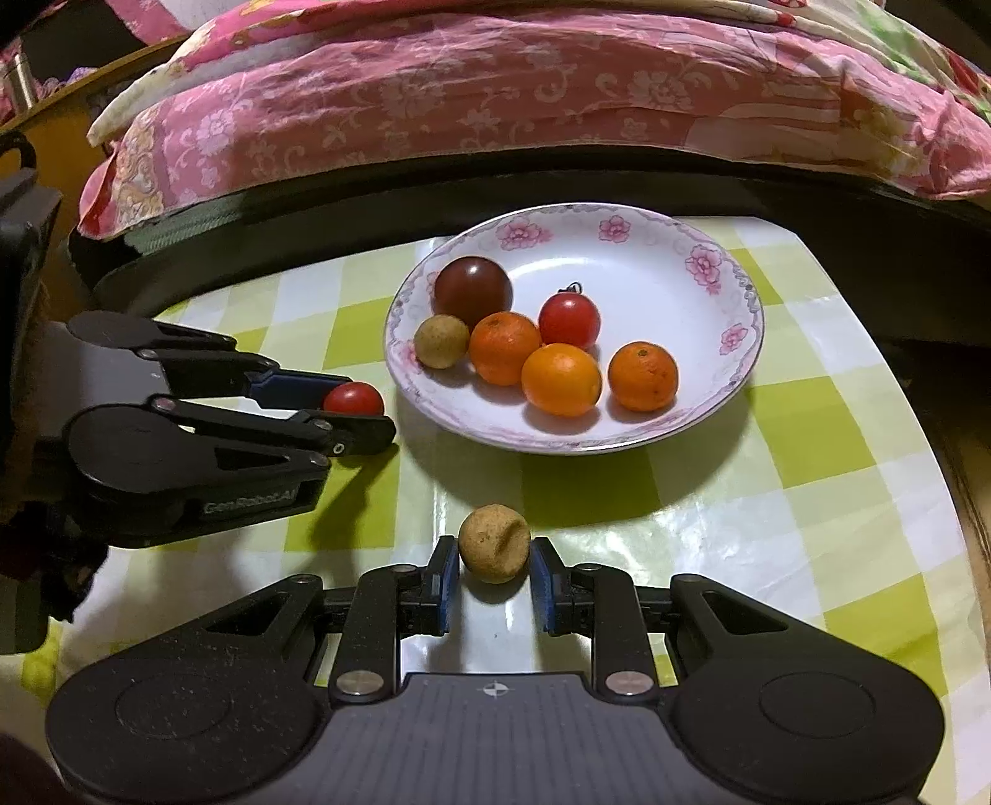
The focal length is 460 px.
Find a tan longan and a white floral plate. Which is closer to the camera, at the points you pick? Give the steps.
Tan longan: pixel (441, 341), depth ~ 20.8 cm
White floral plate: pixel (681, 247), depth ~ 23.3 cm
Depths: 20.8 < 23.3
Closer to the camera: tan longan
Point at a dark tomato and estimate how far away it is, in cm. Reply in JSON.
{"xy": [473, 292], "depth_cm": 21.6}
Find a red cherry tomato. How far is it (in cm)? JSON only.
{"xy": [352, 398], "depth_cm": 19.9}
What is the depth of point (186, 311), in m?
0.33
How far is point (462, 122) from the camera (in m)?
0.26
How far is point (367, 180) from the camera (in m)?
0.29
